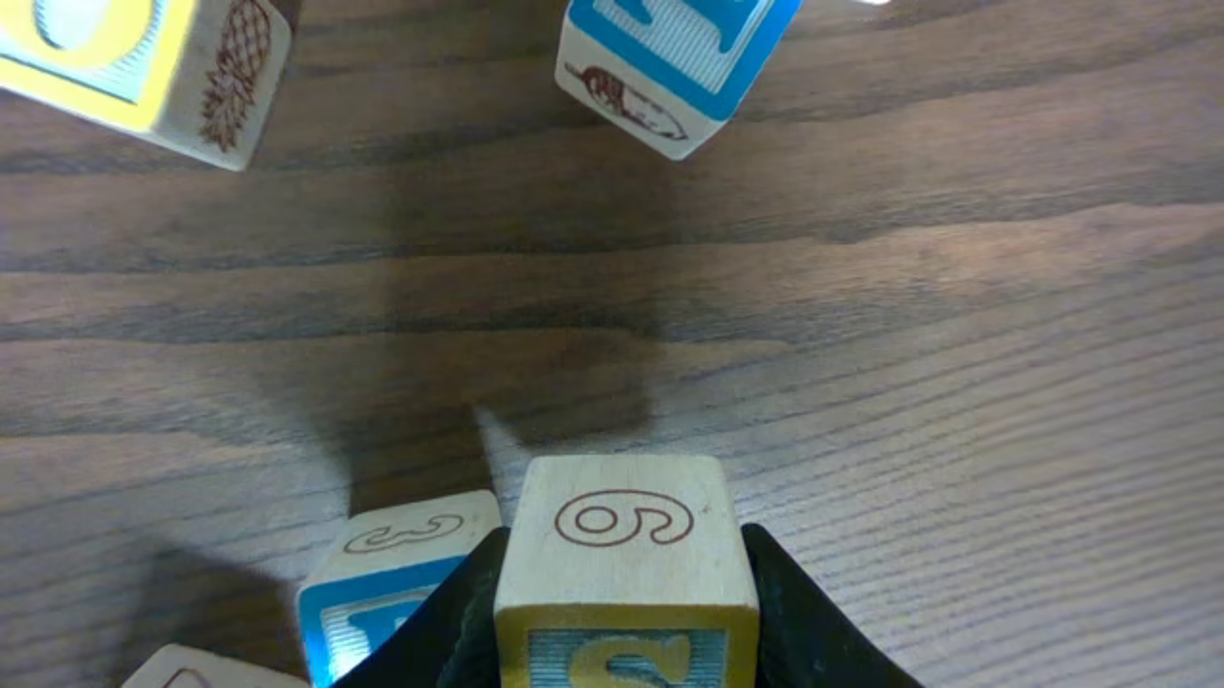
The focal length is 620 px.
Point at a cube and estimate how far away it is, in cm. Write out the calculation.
Pixel: (626, 608)
Opposite edges: (502, 571), (750, 571)
Size in pixels = 750 - 502 = 248 px
True size ≈ 3.0 cm
Distance from the camera = focal length * true size / size in pixels = 620 * 3.0 / 248 = 7.5 cm
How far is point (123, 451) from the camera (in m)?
0.117
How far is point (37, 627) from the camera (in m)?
0.117
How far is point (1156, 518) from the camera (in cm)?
15.4
